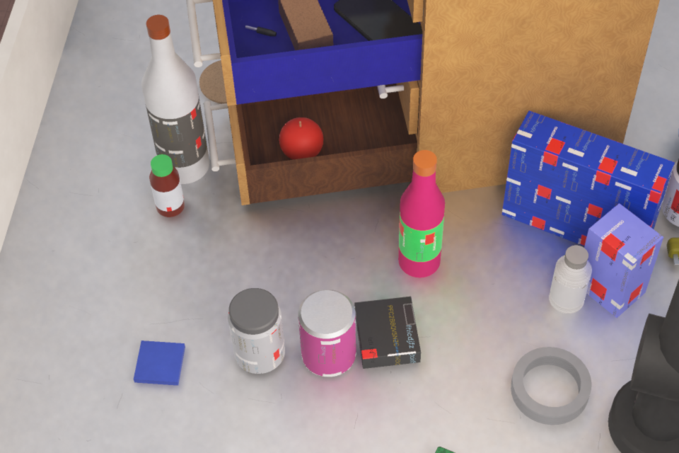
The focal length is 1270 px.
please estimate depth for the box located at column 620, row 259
about 5.4 ft
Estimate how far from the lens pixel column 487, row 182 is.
about 6.2 ft
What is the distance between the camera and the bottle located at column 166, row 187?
about 5.9 ft
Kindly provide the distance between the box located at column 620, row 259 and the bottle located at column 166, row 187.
about 2.1 ft
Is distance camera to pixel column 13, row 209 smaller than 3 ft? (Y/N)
N
